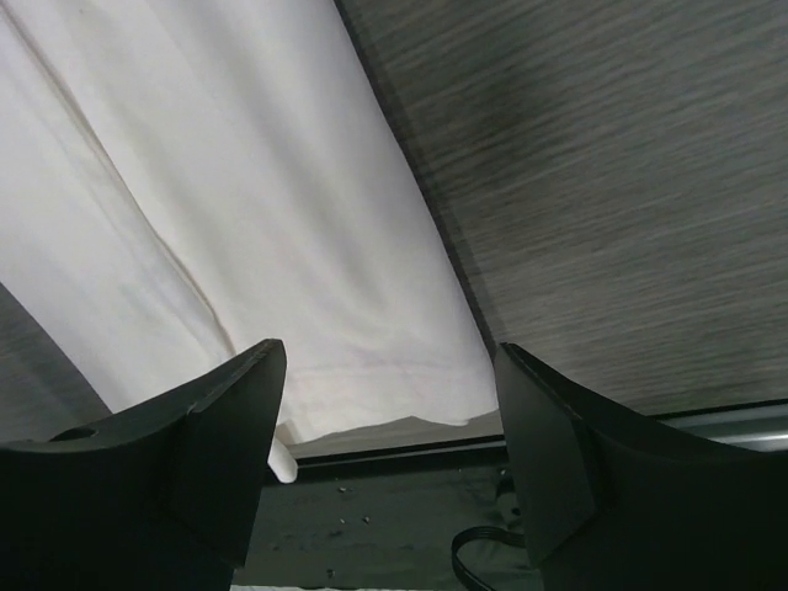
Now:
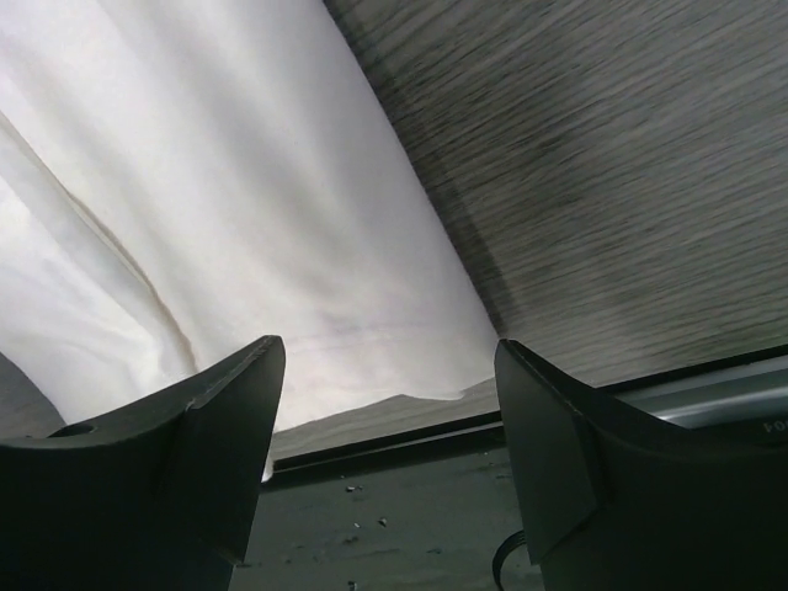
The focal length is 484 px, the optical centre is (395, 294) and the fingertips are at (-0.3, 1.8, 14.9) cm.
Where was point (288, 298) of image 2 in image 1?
[325, 335]
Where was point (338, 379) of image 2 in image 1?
[362, 401]
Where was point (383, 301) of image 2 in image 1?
[407, 342]
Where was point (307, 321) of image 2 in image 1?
[341, 352]
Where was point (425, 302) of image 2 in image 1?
[442, 345]
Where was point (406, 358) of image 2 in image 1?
[423, 390]
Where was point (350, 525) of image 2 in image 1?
[336, 520]
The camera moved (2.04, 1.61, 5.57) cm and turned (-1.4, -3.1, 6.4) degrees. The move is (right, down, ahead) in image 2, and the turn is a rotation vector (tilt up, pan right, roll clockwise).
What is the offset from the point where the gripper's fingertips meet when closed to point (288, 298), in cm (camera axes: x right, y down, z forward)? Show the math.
Same point in image 1: (325, 335)
Lens distortion: small
Corrected for the turn = (325, 335) rotated by (1.4, 3.1, -6.4) degrees = (356, 329)
Shift in x = 356 - 288 = 68 px
Pixels from centre = 356 - 395 = -39 px
Depth = (focal length × move right - pixels from centre × move ahead) / shift = (484 × 2.04 - (-39) × 5.57) / 68 = (987.36 - (-217.23)) / 68 = 1204.59 / 68 = 17.7 cm
Right of the camera = (x - centre x) × depth / focal length = (288 - 395) × 17.7 / 484 = -3.9 cm
Down from the camera = (y - centre y) × depth / focal length = (298 - 294) × 17.7 / 484 = 0.1 cm
Offset = (right, down, depth) - fingertips = (-3.9, 0.1, 17.7) - (-0.3, 1.8, 14.9) = (-3.6, -1.7, 2.8) cm
Is that point where the fingertips would close? no
